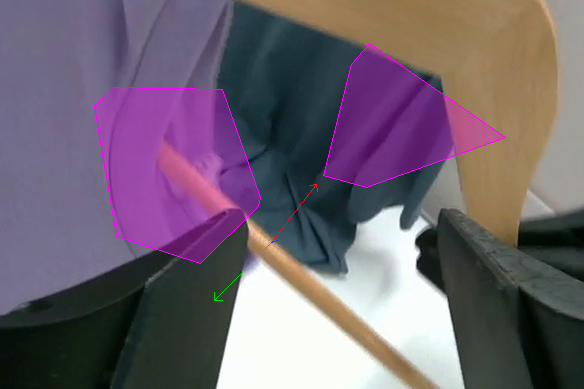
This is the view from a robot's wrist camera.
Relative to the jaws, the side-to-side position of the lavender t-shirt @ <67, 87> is 99 mm to the left.
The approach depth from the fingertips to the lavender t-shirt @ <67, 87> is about 47 mm.
